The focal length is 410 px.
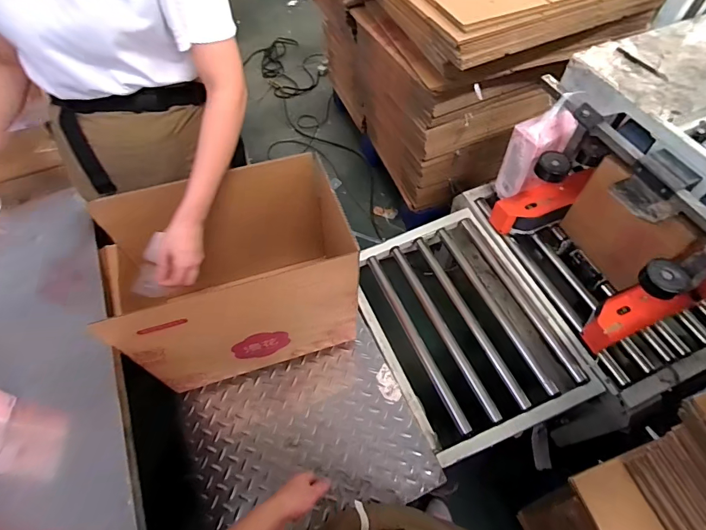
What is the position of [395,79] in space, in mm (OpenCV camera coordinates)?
(140, -615, 1341)

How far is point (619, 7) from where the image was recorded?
1.079m

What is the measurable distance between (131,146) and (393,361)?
2.459 ft

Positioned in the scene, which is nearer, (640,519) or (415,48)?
(640,519)

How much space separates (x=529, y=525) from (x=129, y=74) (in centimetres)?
130.2

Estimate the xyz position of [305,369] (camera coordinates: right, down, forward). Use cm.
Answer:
(-11.5, 25.2, 97.4)

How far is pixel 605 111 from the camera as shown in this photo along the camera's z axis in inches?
34.33

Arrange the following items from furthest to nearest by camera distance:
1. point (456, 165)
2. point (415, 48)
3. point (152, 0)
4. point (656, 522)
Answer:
point (456, 165), point (415, 48), point (656, 522), point (152, 0)

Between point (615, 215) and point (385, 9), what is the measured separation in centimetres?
90.2

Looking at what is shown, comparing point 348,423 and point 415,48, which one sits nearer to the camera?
point 348,423

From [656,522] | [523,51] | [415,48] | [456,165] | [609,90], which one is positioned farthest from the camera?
[456,165]

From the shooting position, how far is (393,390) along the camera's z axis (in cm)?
95.0

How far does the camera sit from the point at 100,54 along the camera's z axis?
599 mm

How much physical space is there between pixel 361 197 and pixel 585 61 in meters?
1.088

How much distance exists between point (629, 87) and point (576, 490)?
2.594 feet

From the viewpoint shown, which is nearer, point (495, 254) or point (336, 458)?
point (336, 458)

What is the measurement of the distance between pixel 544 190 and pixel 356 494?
0.884m

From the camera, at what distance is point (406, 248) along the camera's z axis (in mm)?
1173

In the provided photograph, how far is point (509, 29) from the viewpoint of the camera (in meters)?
0.998

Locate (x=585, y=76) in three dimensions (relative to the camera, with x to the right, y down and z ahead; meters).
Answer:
(0.512, -0.415, 0.893)

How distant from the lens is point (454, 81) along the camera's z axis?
3.582ft

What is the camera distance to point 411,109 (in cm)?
131.1

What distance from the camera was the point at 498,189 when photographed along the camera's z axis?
1.161m
